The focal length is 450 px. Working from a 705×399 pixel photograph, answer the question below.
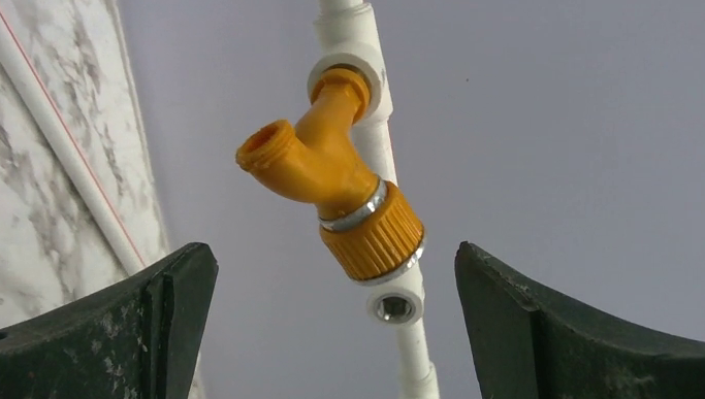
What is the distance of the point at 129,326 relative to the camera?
0.09 meters

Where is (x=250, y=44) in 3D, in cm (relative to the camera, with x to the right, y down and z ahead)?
(-15.1, -22.9, 65.2)

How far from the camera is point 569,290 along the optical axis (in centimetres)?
63.4

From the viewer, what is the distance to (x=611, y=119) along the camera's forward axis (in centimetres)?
58.0

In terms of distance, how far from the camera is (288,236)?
2.278ft

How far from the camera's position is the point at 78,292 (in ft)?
1.70

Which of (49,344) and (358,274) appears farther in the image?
(358,274)

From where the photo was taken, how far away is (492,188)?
0.63m

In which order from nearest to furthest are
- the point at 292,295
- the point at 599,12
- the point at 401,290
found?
the point at 401,290, the point at 599,12, the point at 292,295

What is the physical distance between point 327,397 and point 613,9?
69.6 centimetres

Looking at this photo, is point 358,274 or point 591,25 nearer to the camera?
point 358,274

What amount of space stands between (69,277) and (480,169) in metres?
0.53

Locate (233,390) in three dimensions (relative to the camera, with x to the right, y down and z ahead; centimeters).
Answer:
(-20.0, 32.0, 75.4)

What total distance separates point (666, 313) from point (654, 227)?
12.4 centimetres

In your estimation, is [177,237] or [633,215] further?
[177,237]

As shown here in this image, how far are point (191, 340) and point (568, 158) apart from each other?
58.8cm

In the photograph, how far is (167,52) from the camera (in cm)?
67.1

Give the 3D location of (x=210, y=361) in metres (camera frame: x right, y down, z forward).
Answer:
(-0.238, 0.270, 0.750)

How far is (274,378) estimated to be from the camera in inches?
29.17

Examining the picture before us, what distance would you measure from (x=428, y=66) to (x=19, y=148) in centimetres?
49.8

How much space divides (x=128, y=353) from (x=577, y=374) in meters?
0.08

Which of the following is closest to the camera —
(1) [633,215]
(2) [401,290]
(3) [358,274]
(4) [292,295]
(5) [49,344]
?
(5) [49,344]

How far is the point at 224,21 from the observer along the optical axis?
2.139 feet
